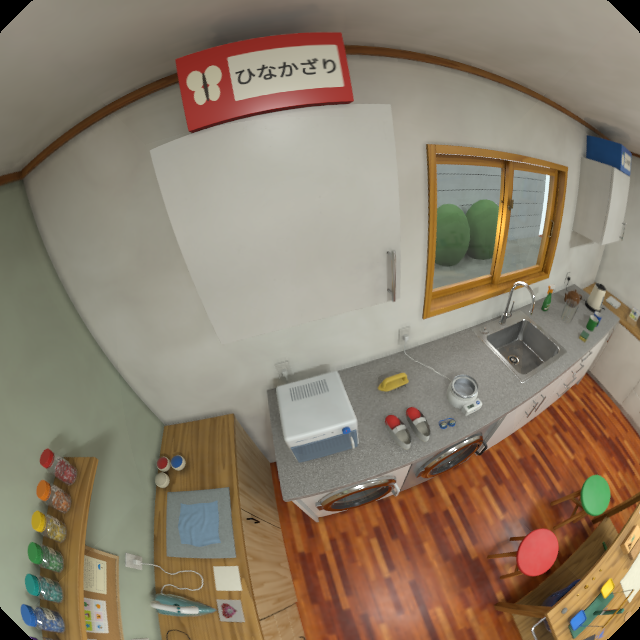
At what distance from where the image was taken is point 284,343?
121.0 centimetres

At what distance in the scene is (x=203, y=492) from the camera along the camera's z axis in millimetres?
980

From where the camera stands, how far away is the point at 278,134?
48.2cm

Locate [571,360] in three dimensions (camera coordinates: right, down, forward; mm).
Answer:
(1579, 254, 1066)

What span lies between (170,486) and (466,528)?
1.885m

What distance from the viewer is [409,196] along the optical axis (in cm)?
93.6

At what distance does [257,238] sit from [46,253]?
1.017 m

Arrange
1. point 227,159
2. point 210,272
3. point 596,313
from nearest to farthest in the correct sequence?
point 227,159 < point 210,272 < point 596,313

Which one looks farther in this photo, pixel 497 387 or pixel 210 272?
pixel 497 387

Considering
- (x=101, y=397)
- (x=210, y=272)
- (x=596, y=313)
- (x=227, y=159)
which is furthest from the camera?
(x=596, y=313)

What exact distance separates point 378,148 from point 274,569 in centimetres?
185.4

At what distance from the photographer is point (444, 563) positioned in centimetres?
101.1

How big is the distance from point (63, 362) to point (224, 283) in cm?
84.3

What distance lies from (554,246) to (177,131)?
2288 mm

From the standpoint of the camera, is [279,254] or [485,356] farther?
[485,356]

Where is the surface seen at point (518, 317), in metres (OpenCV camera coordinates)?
(1.411, -0.018, 1.467)

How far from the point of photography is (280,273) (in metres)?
0.686

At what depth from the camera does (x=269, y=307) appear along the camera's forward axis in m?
0.736

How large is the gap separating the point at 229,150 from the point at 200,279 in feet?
1.113

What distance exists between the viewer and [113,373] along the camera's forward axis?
101.9cm

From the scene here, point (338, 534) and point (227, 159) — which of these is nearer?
point (227, 159)

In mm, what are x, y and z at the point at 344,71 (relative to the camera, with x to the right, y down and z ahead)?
(56, -568, 396)

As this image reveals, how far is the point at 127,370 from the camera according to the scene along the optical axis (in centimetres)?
107.5
